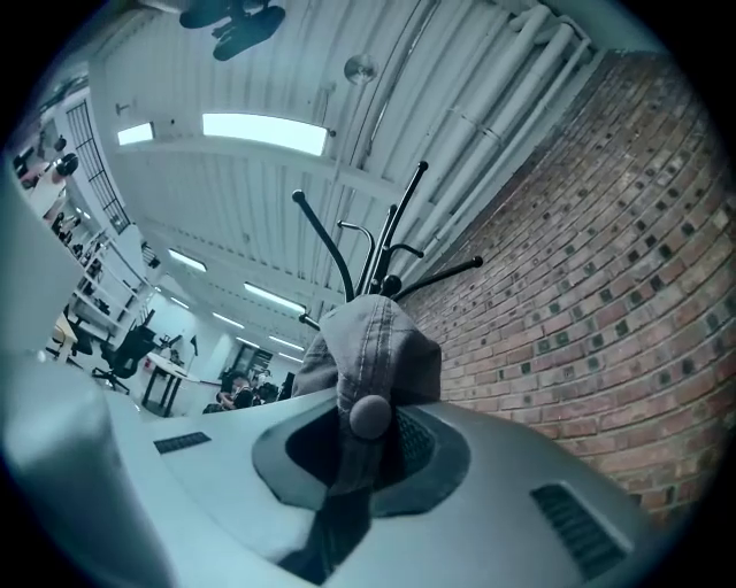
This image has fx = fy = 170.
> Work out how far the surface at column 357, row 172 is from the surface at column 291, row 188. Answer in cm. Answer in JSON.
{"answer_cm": 78.1}
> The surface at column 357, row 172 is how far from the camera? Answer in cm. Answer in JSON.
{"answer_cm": 134.1}
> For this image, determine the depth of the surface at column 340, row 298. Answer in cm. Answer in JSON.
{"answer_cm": 292.6}
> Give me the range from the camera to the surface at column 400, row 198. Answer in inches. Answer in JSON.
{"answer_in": 54.4}
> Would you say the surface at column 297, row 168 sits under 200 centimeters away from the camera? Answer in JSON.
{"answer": true}
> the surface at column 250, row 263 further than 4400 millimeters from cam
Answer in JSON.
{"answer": false}
